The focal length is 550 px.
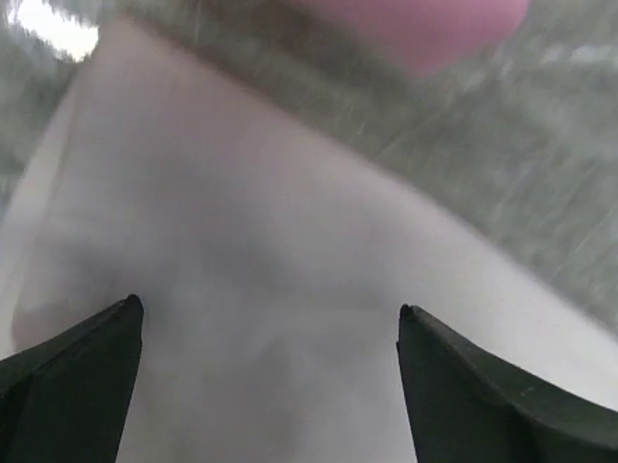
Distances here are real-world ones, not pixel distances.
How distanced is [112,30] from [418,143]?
0.091 metres

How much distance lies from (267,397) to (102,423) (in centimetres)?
6.5

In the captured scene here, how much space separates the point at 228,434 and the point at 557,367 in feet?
0.392

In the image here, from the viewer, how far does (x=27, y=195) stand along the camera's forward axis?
139 millimetres

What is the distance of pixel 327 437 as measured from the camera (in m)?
0.182

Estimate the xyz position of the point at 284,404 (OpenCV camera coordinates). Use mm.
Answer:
(-8, 56, 175)

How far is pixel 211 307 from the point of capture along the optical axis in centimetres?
16.0

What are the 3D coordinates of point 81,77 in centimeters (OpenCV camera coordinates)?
(-5.7, -3.9, 13.6)

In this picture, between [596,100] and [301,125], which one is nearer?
[301,125]

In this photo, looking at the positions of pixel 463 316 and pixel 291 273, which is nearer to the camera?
pixel 291 273

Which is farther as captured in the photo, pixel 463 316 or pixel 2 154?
pixel 463 316

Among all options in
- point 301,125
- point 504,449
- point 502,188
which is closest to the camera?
point 504,449

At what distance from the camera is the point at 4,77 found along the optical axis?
0.431 ft

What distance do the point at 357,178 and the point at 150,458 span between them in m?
0.107

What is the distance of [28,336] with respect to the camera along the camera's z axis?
0.483 feet

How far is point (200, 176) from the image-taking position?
0.151 metres

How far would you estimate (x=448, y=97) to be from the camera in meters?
0.166

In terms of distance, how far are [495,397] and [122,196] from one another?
106 mm

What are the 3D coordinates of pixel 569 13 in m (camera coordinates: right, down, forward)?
(0.080, -0.067, 0.171)

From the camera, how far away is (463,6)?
0.289 feet

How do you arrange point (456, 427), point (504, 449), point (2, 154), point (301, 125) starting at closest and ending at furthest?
point (504, 449), point (456, 427), point (2, 154), point (301, 125)

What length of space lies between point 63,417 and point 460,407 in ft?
0.235

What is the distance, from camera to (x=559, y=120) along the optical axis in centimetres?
17.9
